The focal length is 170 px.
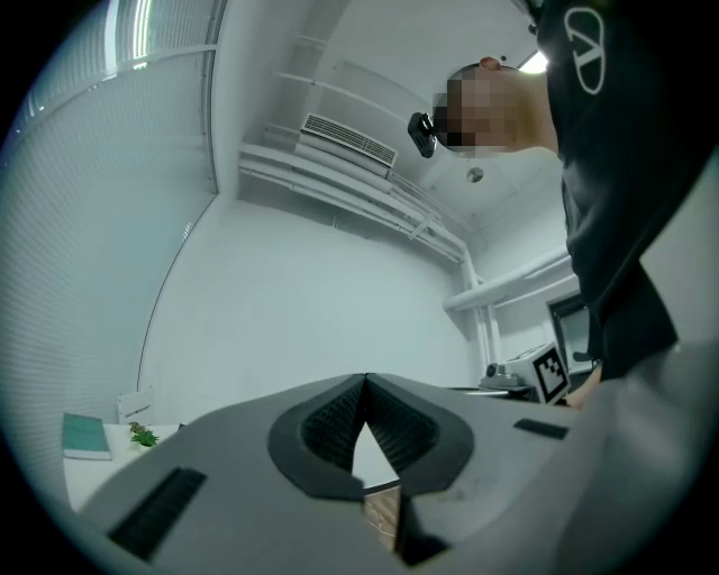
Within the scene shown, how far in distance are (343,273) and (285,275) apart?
55.2cm

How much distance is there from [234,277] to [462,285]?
2.789 m

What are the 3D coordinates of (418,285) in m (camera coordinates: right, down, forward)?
(0.730, -0.034, 2.087)

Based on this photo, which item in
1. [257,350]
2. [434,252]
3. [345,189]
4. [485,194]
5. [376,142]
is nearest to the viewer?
[257,350]

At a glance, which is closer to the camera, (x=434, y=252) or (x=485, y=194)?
(x=485, y=194)

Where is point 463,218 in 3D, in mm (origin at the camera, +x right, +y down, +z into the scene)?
(1571, -1079, 2260)

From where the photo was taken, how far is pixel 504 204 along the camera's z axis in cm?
183.5

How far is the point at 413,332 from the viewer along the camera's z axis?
1.785 metres

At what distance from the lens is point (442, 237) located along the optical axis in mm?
2103

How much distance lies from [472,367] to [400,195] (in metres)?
2.402

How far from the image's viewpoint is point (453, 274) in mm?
2497

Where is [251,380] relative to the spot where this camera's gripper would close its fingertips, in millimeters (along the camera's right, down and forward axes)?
(-806, 614, 903)

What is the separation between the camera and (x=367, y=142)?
1.238m

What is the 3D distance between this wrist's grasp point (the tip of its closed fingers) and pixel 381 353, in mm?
1542

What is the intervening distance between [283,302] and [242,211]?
1076 mm

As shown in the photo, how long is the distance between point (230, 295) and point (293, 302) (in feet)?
1.703

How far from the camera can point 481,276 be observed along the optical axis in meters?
1.982

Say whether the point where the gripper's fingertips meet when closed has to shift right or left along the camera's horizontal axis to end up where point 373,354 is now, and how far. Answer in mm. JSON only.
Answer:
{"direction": "right", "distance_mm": 107}

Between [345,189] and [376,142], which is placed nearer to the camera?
[376,142]

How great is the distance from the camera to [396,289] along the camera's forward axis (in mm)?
1902

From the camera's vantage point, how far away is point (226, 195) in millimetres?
1209

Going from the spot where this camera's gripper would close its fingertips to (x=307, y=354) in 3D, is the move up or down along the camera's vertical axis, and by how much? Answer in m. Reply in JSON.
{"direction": "down", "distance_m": 0.473}

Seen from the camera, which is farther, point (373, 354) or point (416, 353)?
point (416, 353)

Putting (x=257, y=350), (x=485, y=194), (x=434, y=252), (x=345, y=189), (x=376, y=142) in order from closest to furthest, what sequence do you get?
1. (x=257, y=350)
2. (x=376, y=142)
3. (x=345, y=189)
4. (x=485, y=194)
5. (x=434, y=252)

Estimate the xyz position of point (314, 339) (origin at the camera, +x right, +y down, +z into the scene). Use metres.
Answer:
(-0.386, 0.422, 1.329)

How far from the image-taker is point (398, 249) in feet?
7.146

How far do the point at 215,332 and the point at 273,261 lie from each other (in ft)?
2.525
